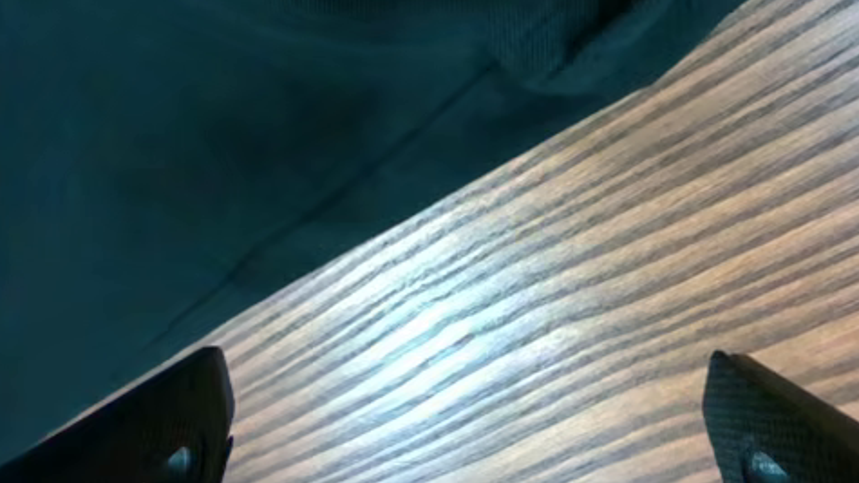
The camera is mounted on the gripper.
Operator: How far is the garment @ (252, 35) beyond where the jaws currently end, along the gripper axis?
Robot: Approximately 6.6 cm.
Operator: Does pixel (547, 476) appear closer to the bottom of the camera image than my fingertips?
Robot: Yes.
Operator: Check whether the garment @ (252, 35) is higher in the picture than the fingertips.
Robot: Yes.
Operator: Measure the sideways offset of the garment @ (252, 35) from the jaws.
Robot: Should be 5.4 cm left.
